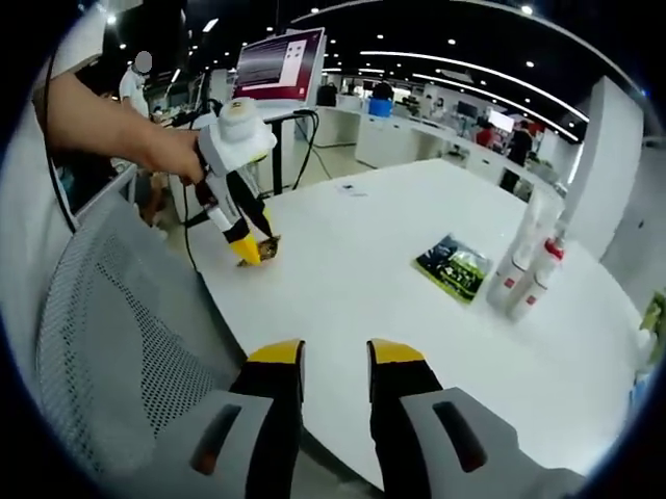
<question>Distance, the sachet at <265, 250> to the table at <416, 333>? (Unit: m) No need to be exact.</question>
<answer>Straight line: 0.2 meters.</answer>
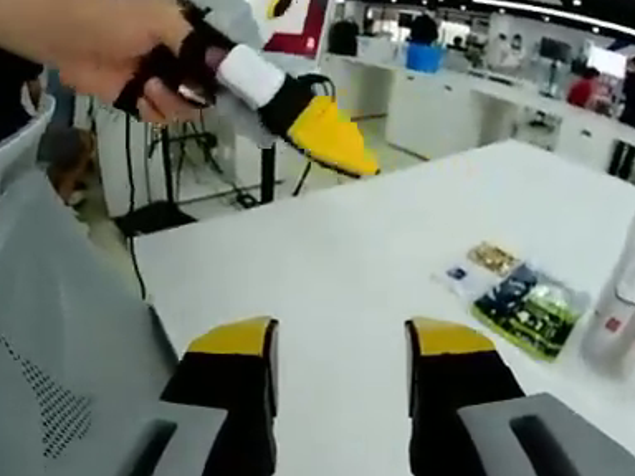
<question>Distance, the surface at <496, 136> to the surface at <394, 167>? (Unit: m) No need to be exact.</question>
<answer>Straight line: 1.2 meters.</answer>
